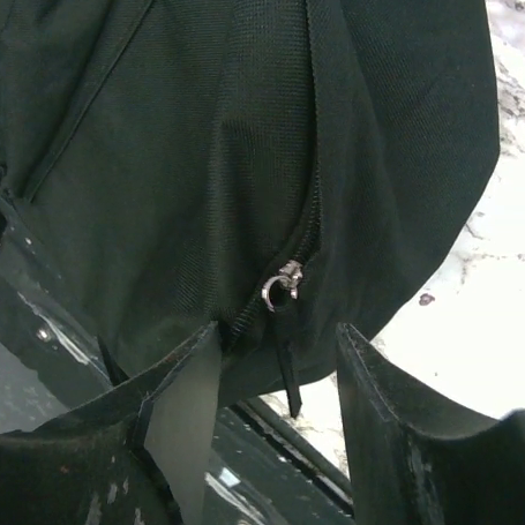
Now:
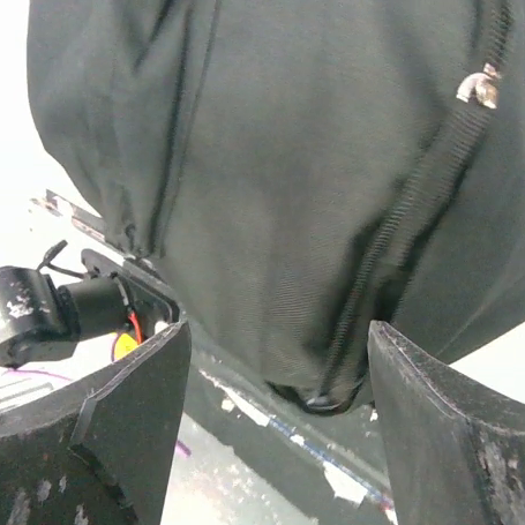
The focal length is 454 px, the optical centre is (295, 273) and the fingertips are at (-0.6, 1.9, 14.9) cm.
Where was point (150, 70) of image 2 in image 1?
[58, 29]
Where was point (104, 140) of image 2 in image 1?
out of view
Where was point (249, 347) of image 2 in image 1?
[113, 322]
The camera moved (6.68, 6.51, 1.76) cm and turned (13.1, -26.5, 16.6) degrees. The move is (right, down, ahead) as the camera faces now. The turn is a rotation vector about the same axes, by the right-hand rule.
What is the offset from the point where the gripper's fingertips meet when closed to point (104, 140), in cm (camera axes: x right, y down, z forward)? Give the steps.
In image 1: out of view, so can't triangulate
Estimated depth ≈ 27.5 cm
Right of the camera = (x - centre x) × depth / focal length = (104 - 295) × 27.5 / 454 = -11.6 cm
Down from the camera = (y - centre y) × depth / focal length = (140 - 273) × 27.5 / 454 = -8.1 cm
From the fingertips = (right, down, depth) - fingertips = (-11.6, -8.1, 27.5) - (-0.6, 1.9, 14.9) = (-11.0, -10.0, 12.6) cm
Would closing now pinch that exact spot? no
